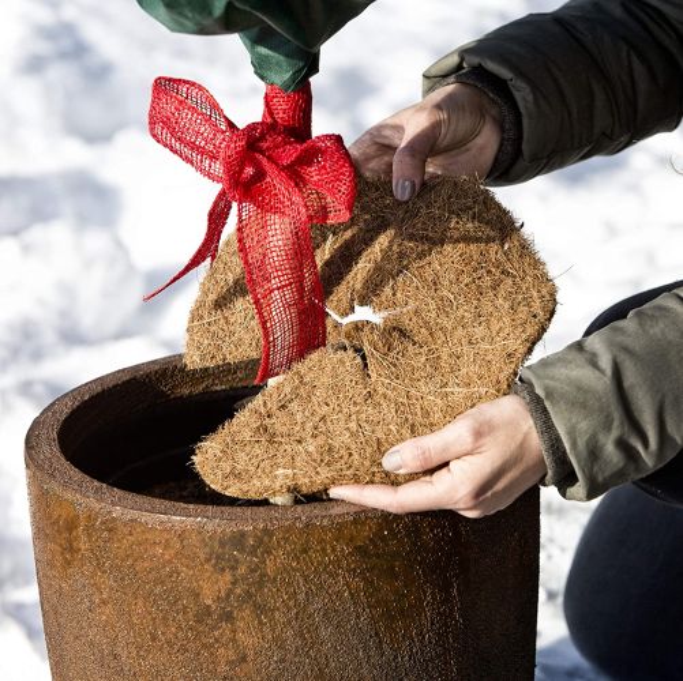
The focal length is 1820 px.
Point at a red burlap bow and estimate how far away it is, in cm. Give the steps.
Pixel: (263, 200)
Opposite edges: (190, 81), (312, 347)
Size in the image = sqrt((312 - 190)^2 + (347 - 81)^2) = 293 px
Real size: about 24.0 cm
Distance = focal length * real size / size in the image = 1820 * 24.0 / 293 = 149.1 cm
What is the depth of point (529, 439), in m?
1.428
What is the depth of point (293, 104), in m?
1.478
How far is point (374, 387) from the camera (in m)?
1.431
